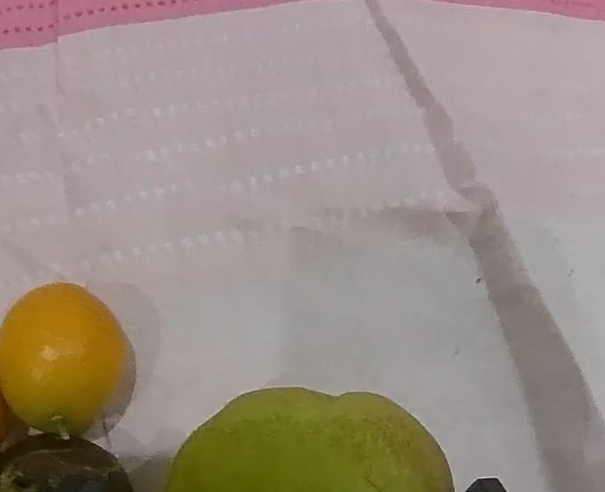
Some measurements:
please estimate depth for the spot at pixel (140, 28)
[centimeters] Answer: 22.1 cm
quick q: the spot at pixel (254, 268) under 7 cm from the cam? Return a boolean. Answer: False
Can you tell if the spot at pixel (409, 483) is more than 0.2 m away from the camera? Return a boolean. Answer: False
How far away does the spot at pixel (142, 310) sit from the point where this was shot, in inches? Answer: 6.3 in
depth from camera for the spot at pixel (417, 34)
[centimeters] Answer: 23.4 cm
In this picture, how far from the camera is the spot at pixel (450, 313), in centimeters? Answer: 17.1 cm
